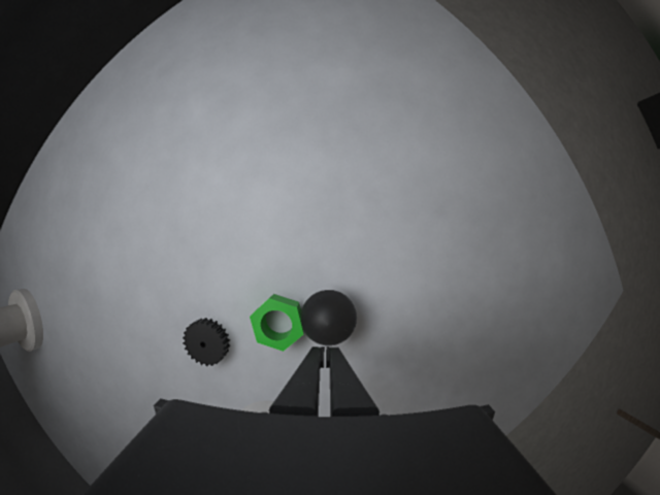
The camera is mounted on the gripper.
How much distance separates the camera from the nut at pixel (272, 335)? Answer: Approximately 215 millimetres
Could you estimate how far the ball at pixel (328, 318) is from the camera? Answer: Approximately 184 millimetres
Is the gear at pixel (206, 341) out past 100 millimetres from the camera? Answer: Yes
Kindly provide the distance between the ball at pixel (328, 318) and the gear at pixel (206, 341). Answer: Approximately 112 millimetres
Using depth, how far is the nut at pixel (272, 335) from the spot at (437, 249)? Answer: Approximately 156 millimetres
